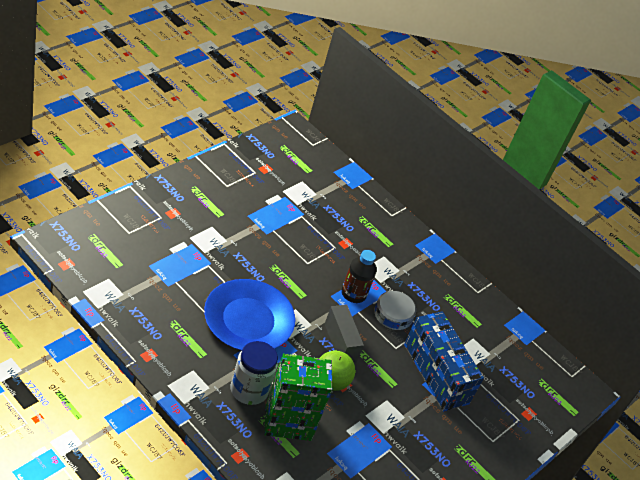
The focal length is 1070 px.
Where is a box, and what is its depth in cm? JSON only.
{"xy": [443, 361], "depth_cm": 209.7}
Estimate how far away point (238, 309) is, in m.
2.186
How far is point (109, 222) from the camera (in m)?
2.273
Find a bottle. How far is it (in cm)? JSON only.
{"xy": [359, 277], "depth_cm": 221.6}
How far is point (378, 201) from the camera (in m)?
2.504
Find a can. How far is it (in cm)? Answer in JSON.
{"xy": [395, 310], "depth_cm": 223.8}
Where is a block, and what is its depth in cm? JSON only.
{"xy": [344, 332], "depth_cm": 213.7}
